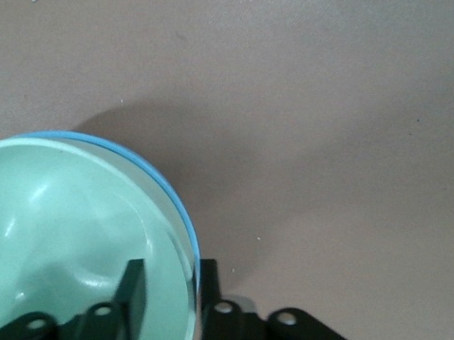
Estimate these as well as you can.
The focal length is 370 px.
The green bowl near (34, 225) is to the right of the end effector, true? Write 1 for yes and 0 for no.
0
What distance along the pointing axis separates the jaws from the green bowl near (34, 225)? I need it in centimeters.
3.5 centimeters.
